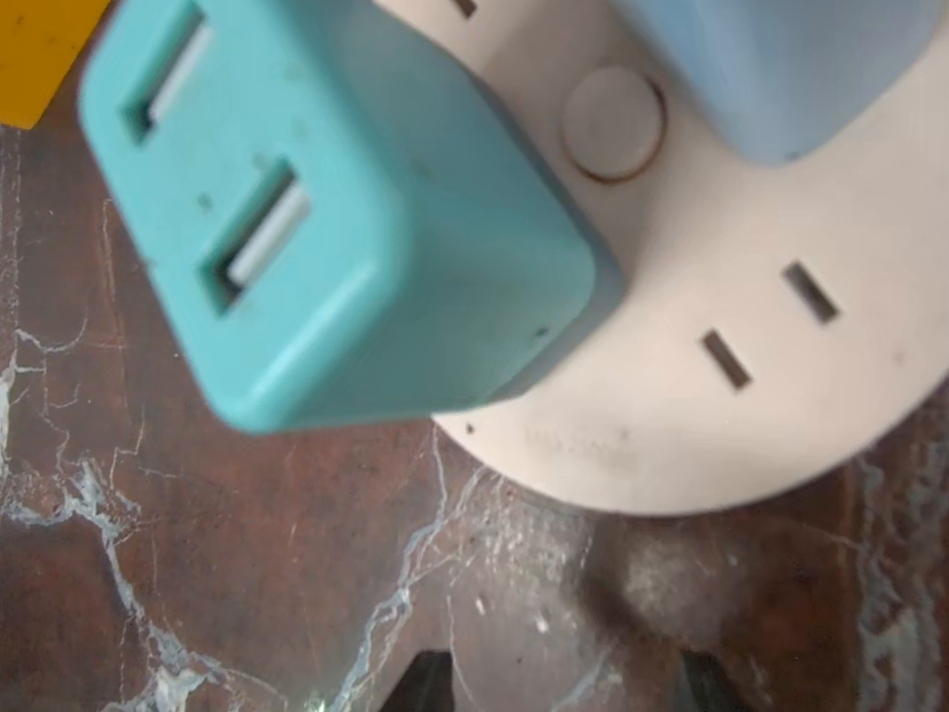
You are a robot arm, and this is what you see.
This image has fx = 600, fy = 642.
Horizontal move in the image needed to bring the round pale pink socket disc to the teal square plug: left.
Judged by distance to the camera, the teal square plug versus the round pale pink socket disc is closer.
